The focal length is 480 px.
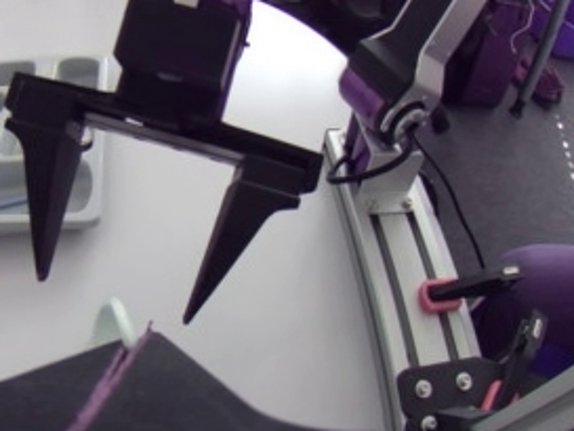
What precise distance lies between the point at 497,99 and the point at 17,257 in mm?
1968

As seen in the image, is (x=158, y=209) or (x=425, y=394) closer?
(x=425, y=394)

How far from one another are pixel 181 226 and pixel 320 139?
0.207 meters

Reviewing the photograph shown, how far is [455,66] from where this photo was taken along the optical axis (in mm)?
1803

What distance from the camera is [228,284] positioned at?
0.440 meters

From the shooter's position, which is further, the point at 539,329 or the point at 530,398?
the point at 539,329

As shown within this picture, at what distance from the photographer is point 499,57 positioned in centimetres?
166.9

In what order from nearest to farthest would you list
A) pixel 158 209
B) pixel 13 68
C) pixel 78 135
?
pixel 78 135 → pixel 158 209 → pixel 13 68

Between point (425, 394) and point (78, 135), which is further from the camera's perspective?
point (425, 394)

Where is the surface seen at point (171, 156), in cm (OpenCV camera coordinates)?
(-13.0, -6.7, 52.6)

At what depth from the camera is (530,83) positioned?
1843 mm

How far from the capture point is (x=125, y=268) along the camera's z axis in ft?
1.421

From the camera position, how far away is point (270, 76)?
640 millimetres

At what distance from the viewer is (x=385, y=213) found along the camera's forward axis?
46.5 centimetres

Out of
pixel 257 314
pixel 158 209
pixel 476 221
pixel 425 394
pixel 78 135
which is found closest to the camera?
pixel 78 135

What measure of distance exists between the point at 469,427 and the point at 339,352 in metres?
0.152

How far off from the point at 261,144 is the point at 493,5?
1557mm

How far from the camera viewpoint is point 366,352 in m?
0.420

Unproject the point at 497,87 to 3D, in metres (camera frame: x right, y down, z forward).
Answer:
(0.910, -0.518, 1.822)

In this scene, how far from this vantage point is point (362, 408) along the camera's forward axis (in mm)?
387

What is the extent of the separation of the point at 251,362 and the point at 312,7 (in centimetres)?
105.4

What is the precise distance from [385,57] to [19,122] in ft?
0.959

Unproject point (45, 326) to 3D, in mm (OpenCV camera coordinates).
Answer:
(-215, 103, 383)
